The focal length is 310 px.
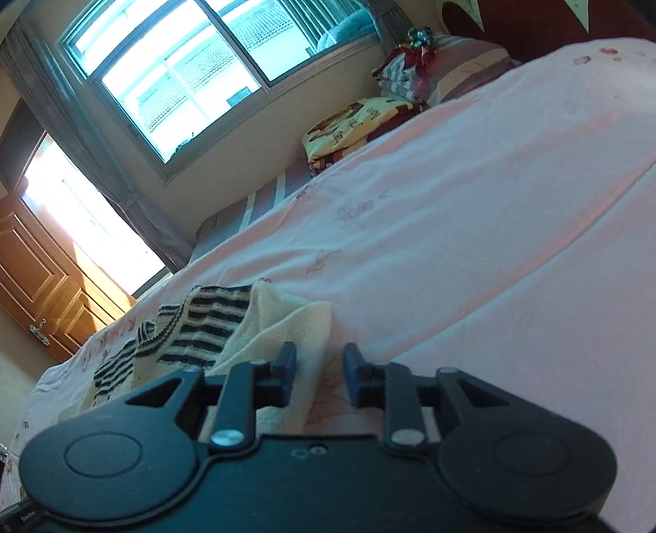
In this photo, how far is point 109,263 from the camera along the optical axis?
2427mm

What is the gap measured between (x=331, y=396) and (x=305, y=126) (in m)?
1.788

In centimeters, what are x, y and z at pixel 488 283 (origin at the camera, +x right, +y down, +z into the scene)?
(8.8, 0.2, 14.6)

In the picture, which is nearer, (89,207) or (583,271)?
(583,271)

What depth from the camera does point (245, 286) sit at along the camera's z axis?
271 millimetres

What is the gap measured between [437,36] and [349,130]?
26.66 inches

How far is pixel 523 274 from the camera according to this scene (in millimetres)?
135

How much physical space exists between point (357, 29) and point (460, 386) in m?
2.249

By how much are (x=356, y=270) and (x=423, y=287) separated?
0.058 m

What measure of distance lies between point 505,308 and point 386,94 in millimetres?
1589

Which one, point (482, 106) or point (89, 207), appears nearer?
point (482, 106)

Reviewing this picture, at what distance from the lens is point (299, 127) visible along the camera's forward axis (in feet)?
5.418

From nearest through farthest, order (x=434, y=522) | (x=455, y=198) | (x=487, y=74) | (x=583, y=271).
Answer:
(x=434, y=522) < (x=583, y=271) < (x=455, y=198) < (x=487, y=74)

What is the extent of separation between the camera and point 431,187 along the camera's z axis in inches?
9.29

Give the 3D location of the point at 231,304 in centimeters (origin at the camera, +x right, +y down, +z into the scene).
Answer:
(-8.3, 2.2, 27.4)

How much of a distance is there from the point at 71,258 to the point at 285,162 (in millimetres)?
2004

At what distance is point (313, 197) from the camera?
0.347 meters

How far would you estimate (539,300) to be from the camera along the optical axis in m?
0.120

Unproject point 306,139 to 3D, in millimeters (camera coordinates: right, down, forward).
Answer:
(-79, -744, 1507)

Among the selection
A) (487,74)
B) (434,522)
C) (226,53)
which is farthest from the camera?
(226,53)

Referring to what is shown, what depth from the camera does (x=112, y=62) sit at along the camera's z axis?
4.065 ft

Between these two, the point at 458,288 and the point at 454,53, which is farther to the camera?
the point at 454,53

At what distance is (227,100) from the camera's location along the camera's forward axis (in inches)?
63.54
